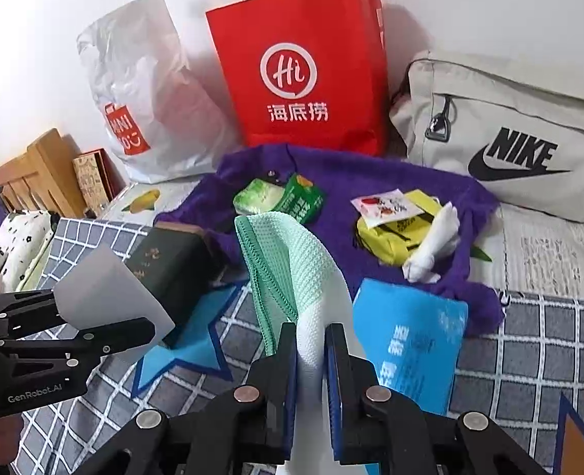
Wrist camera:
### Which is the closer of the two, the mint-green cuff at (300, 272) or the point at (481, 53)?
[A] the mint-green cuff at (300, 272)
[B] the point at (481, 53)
A

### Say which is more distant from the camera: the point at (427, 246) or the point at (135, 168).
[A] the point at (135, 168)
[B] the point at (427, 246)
A

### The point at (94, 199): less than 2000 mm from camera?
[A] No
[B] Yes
B

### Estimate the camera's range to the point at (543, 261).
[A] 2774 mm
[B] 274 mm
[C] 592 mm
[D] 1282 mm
B

